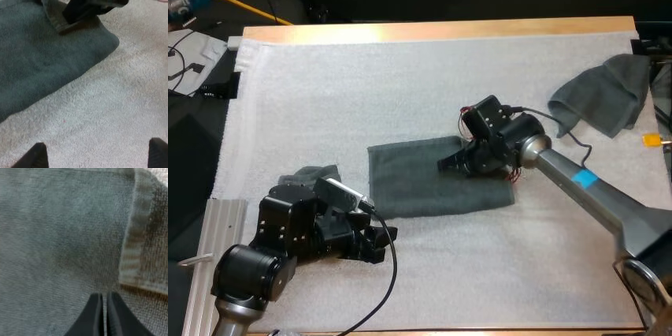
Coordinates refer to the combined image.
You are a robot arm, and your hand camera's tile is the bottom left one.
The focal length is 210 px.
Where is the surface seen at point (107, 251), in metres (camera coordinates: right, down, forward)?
(0.020, 0.000, 0.179)

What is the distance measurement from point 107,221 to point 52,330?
114 mm

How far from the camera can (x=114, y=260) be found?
17.7 cm

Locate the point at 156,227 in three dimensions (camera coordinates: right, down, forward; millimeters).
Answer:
(56, -19, 165)

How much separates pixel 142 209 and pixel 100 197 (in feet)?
0.118

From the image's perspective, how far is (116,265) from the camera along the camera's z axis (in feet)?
0.581

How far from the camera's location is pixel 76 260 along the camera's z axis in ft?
0.620

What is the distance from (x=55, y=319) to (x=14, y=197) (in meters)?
0.120

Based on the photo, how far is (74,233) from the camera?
0.187 meters

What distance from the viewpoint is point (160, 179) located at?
0.162 metres

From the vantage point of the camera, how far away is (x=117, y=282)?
0.584ft

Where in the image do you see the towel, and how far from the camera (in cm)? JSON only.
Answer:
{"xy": [49, 237], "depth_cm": 19.6}

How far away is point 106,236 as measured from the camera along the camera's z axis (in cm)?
17.8

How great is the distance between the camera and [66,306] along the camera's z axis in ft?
0.641

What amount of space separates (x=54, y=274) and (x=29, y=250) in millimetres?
34
